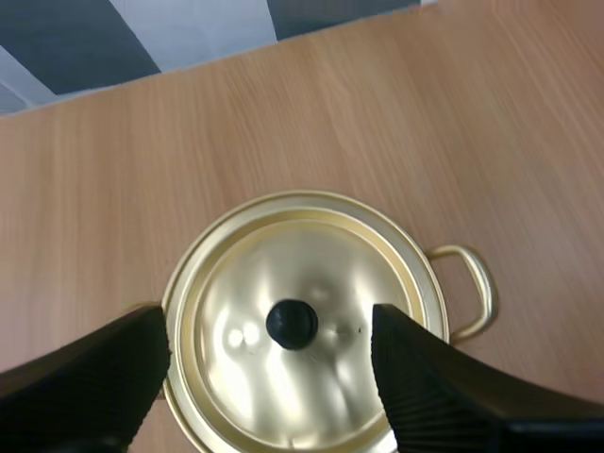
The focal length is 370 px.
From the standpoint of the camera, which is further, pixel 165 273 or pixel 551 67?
pixel 551 67

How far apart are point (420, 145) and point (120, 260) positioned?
0.28m

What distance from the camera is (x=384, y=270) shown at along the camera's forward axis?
23.1cm

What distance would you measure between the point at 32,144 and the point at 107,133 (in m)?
0.08

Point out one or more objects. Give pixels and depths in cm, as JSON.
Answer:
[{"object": "black knob", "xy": [292, 324], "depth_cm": 21.0}]

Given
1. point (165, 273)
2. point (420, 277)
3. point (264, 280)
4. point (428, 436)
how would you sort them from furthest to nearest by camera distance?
point (165, 273), point (264, 280), point (420, 277), point (428, 436)

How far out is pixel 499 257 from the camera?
0.926 feet

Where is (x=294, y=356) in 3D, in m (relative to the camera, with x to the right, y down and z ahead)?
(-0.008, 0.080, 0.224)

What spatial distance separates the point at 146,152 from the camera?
353 millimetres

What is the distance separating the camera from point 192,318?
0.23 m

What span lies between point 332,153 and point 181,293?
0.582 ft

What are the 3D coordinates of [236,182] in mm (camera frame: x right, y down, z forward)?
(-65, -39, 330)

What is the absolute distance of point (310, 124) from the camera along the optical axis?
0.34 metres

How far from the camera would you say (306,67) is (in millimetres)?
365

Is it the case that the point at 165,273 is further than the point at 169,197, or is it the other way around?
the point at 169,197

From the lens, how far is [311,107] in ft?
1.14

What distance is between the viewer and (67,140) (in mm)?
370

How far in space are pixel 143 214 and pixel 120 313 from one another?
0.09 m
